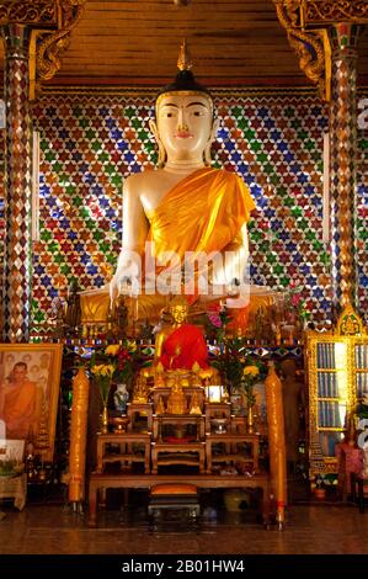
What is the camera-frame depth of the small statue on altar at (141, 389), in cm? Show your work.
Edges: (140, 374), (140, 404)
Physical span across the view ≈ 22.8 cm
Span in pixels = 404 - 374 = 30 px
Focal length ≈ 940 px
Distance = focal length · physical span / span in pixels = 940 · 22.8 / 30 = 714.4 cm
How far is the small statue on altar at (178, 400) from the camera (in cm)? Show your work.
Edges: (176, 381), (175, 414)
Physical span across the view ≈ 23.7 cm
Span in pixels = √((176 - 175)² + (414 - 381)²) = 33 px
Distance = focal length · physical span / span in pixels = 940 · 23.7 / 33 = 675.1 cm
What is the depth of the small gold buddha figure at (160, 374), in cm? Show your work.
Edges: (159, 362), (160, 387)
Physical span across the view ≈ 18.5 cm
Span in pixels = √((160 - 159)² + (387 - 362)²) = 25 px
Distance = focal length · physical span / span in pixels = 940 · 18.5 / 25 = 695.6 cm
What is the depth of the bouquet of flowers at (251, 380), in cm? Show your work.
Edges: (253, 361), (249, 405)
Physical span across the view ≈ 32.2 cm
Span in pixels = √((253 - 249)² + (405 - 361)²) = 44 px
Distance = focal length · physical span / span in pixels = 940 · 32.2 / 44 = 687.9 cm
